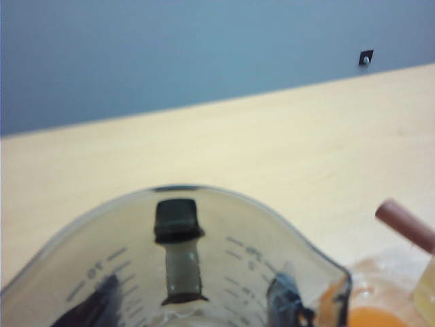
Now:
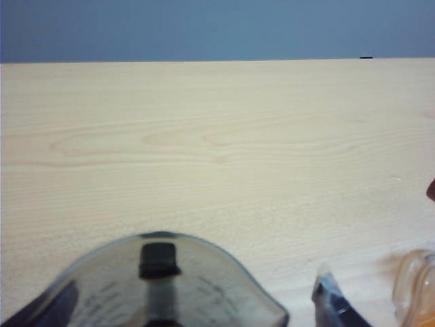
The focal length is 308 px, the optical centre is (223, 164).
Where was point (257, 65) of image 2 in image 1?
[254, 101]
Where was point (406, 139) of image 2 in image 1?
[378, 160]
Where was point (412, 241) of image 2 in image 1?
[371, 249]
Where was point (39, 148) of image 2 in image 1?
[97, 204]
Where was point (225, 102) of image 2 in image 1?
[229, 143]
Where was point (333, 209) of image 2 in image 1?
[313, 229]
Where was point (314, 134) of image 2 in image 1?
[301, 165]
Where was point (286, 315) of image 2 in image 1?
moved
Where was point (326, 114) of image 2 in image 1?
[312, 144]
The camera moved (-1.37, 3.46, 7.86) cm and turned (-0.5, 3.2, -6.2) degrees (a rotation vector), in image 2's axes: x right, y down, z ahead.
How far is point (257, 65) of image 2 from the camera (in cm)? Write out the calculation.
Match in image 1: (254, 101)
Lens distortion: small
With the camera's turn undone = (254, 101) rotated by (0.5, -3.2, 6.2) degrees = (244, 101)
Disparity in y = 101 − 65 = 36 px
Pixels from centre = 101 − 164 = -63 px
Depth = (focal length × move down − pixels from centre × move ahead) ÷ disparity = (308 × 3.46 − (-63) × 7.86) ÷ 36 = (1065.68 − (-495.18)) ÷ 36 = 1560.86 ÷ 36 = 43.4 cm
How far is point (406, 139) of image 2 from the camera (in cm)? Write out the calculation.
Match in image 1: (378, 160)
Lens distortion: small
With the camera's turn undone = (378, 160) rotated by (0.5, -3.2, 6.2) degrees = (357, 173)
Disparity in x = 357 − 406 = -49 px
Pixels from centre = 357 − 223 = 134 px
Depth = (focal length × move right − pixels from centre × move ahead) ÷ disparity = (308 × (-1.37) − 134 × 7.86) ÷ (-49) = (-421.96 − 1053.24) ÷ (-49) = -1475.2 ÷ (-49) = 30.1 cm
